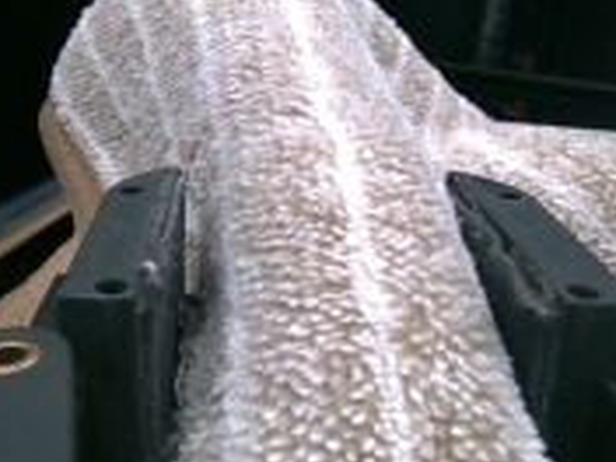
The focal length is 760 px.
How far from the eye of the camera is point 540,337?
0.077 metres

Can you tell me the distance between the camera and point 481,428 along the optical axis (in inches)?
2.85

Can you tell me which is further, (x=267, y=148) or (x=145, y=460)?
(x=267, y=148)

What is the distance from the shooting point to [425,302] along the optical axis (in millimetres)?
82

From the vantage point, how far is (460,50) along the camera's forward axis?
205.7cm

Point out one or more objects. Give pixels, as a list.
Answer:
- towel (295, 75)

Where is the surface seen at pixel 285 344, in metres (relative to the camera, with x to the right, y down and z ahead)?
(-0.002, 0.011, 0.077)

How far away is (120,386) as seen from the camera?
0.239 feet

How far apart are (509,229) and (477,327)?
0.013 metres

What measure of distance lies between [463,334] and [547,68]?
204.5 cm

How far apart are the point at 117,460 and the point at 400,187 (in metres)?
0.047

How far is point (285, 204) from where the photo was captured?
3.58 inches

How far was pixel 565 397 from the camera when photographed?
3.01 inches

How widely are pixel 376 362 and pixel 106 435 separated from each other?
2.7 cm

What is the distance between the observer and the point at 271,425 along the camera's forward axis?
0.235 ft

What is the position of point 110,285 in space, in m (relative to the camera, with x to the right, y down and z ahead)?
(-0.020, 0.005, 0.075)
